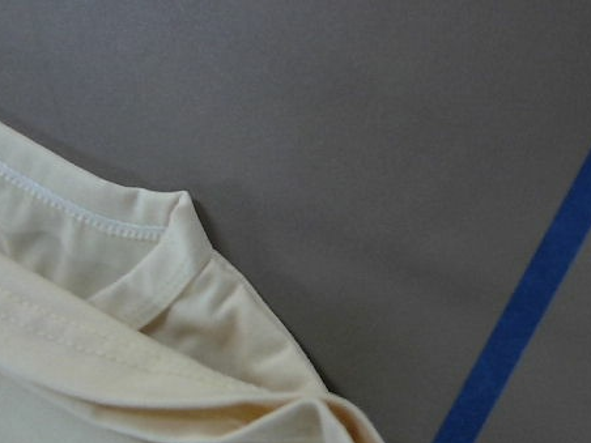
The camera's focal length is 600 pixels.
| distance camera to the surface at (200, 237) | 189 millimeters |
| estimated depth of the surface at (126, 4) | 199 millimeters |
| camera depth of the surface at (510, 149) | 177 millimeters |
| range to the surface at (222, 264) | 189 millimeters |
